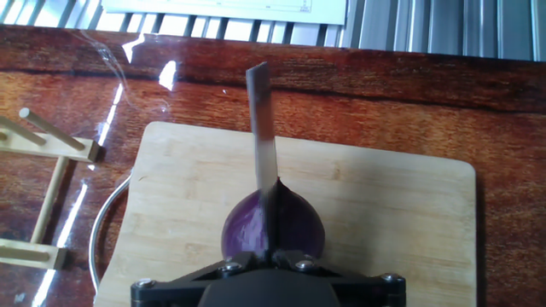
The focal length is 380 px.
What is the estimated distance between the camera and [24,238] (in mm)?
389

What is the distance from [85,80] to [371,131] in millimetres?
330

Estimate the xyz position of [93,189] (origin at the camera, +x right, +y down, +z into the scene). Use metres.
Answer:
(-0.190, 0.041, 0.403)

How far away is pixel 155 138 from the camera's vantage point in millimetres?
401

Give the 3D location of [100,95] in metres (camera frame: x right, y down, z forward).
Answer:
(-0.200, -0.062, 0.441)

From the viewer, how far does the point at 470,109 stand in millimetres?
416

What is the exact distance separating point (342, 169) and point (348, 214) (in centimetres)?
4.5

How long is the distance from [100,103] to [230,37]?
168 millimetres

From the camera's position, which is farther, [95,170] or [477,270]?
[95,170]

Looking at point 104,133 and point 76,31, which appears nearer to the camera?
point 104,133

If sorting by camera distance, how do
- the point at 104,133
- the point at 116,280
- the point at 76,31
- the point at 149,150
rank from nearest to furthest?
the point at 116,280
the point at 149,150
the point at 104,133
the point at 76,31

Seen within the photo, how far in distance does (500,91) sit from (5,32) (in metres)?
0.588

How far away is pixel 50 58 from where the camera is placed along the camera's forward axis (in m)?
0.462

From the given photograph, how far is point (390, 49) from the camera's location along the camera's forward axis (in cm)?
44.6

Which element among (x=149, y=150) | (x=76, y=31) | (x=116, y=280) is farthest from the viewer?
(x=76, y=31)

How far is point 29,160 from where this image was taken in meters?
0.418

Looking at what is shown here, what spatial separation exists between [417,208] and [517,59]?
0.720ft

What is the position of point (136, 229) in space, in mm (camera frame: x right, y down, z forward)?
(-134, 76, 370)

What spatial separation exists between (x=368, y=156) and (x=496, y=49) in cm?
20.7

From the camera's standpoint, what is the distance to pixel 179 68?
449 millimetres

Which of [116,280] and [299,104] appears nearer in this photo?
[116,280]

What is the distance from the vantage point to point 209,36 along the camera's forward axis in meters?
0.463

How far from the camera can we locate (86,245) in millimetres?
384
